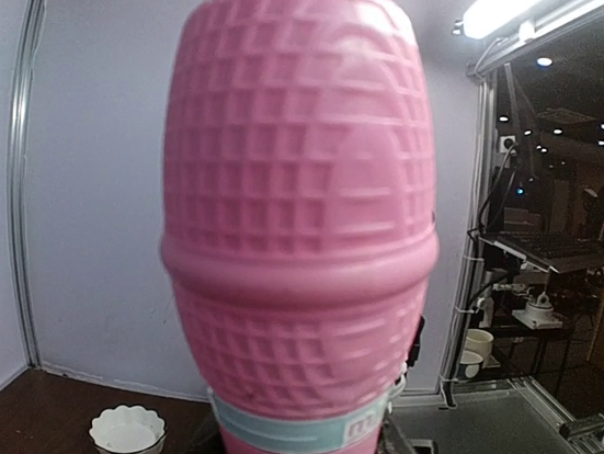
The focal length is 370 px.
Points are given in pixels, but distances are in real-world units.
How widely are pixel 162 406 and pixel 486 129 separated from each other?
0.87 m

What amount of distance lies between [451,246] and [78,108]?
85.5cm

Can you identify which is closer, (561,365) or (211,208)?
(211,208)

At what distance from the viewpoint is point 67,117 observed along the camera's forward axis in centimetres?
67.9

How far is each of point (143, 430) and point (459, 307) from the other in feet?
2.24

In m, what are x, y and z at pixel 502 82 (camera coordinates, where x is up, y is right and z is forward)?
(0.299, 0.416, 0.650)

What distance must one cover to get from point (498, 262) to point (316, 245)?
0.79m

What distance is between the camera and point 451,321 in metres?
0.75

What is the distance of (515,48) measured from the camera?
1.547ft

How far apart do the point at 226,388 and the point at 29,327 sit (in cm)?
97.2

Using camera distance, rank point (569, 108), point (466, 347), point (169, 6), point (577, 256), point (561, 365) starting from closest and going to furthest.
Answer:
point (577, 256) → point (169, 6) → point (466, 347) → point (561, 365) → point (569, 108)

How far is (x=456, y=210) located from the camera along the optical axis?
719 millimetres

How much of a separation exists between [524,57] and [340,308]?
2.055ft

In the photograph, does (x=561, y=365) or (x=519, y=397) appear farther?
(x=561, y=365)

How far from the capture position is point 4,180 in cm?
65.2

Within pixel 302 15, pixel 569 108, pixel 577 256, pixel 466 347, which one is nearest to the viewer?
pixel 302 15

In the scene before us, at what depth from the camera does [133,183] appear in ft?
2.31

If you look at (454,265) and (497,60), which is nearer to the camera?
(497,60)

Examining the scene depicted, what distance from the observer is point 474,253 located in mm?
706

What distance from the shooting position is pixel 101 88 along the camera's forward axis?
67.3cm

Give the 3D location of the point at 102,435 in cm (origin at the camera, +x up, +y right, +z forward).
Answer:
(-36.2, -34.6, 50.6)

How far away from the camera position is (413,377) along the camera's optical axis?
770mm

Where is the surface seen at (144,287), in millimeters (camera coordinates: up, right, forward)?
(-129, -336, 732)
